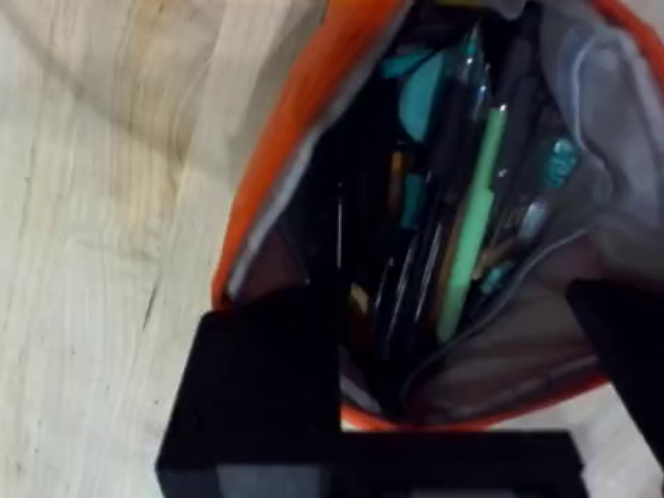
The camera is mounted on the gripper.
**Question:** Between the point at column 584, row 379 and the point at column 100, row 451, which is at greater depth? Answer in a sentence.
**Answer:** It's the point at column 100, row 451.

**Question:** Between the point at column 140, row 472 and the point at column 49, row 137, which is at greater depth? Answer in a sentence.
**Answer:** It's the point at column 140, row 472.

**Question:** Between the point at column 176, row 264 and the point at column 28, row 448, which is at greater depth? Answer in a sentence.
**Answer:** It's the point at column 28, row 448.

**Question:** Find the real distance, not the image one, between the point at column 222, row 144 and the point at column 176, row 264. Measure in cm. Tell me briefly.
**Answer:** Roughly 7.0 cm in a straight line.

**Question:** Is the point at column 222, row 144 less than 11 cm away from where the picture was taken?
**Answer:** nope

